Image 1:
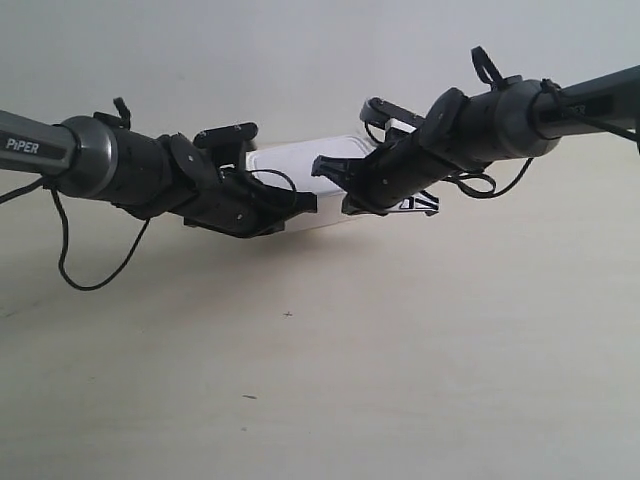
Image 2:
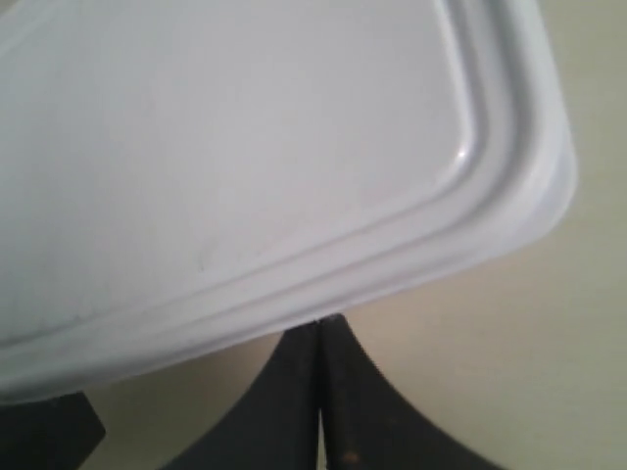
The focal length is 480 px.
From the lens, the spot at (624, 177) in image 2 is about 14 centimeters away.
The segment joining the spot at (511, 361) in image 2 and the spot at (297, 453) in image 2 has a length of 10 centimeters.
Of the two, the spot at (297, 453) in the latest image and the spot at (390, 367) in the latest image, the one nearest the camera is the spot at (297, 453) in the latest image.
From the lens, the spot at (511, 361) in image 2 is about 15 centimeters away.
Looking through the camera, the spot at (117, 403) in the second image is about 22 centimeters away.
